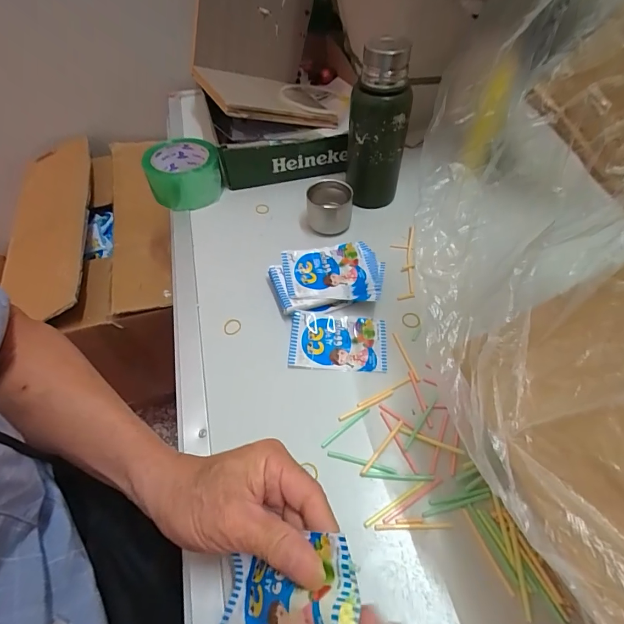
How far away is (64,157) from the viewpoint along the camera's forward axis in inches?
29.82

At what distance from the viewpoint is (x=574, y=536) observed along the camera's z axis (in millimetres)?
189

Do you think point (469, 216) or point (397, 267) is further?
point (397, 267)

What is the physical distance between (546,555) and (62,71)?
4.018ft

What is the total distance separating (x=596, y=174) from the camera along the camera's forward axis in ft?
0.784

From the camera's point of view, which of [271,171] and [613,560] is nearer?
[613,560]

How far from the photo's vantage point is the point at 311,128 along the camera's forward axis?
639 millimetres

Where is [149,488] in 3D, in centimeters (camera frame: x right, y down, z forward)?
(-10.7, 11.7, 25.7)

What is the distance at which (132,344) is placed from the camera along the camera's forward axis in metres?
0.638

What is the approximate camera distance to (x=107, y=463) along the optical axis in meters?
0.274

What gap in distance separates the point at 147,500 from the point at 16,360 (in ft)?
0.519

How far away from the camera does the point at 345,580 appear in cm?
21.0

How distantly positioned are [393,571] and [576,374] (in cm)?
19.9

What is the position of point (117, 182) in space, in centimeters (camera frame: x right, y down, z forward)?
(-46.6, -31.1, 93.1)

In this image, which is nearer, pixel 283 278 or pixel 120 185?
pixel 283 278

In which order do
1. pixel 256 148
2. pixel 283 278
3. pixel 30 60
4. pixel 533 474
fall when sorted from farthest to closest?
pixel 30 60 → pixel 256 148 → pixel 283 278 → pixel 533 474

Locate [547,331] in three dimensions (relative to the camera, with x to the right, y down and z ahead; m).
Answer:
(0.152, 0.013, 0.251)

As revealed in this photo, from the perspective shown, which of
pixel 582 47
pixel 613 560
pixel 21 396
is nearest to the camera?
pixel 613 560

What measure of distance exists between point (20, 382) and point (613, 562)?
38.7 centimetres

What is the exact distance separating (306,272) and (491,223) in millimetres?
229

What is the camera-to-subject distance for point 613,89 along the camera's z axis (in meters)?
0.225

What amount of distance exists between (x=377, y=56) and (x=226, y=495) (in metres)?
0.444

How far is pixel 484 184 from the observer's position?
276 millimetres
